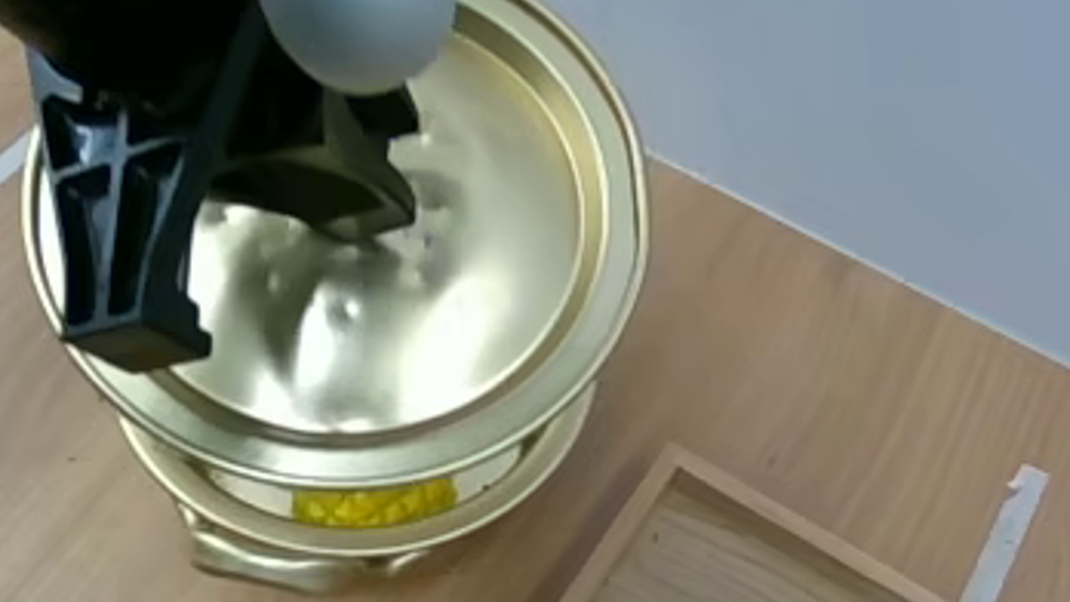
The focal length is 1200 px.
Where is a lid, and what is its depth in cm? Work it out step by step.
Position in the image: (376, 360)
Edge pixels: (212, 462), (616, 97)
Size in pixels = √((616 - 212)² + (462 - 97)²) = 544 px
Physical size ≈ 15.5 cm
Depth = focal length · physical size / size in pixels = 1200 · 15.5 / 544 = 34.2 cm
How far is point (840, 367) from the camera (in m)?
0.51
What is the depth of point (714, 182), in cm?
55.0
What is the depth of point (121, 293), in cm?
21.6
